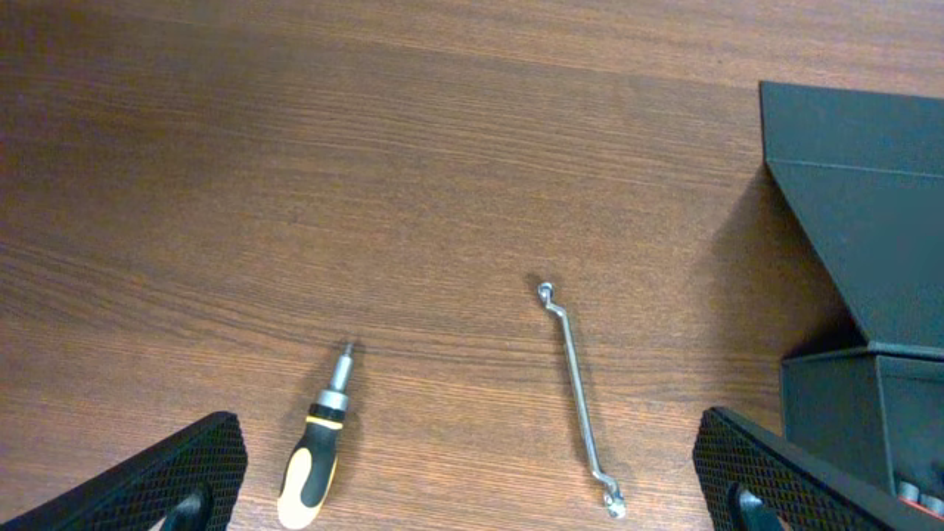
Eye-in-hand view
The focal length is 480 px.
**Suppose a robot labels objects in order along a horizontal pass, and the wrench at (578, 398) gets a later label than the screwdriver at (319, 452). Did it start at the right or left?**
left

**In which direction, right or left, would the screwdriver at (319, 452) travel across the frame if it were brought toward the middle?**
right

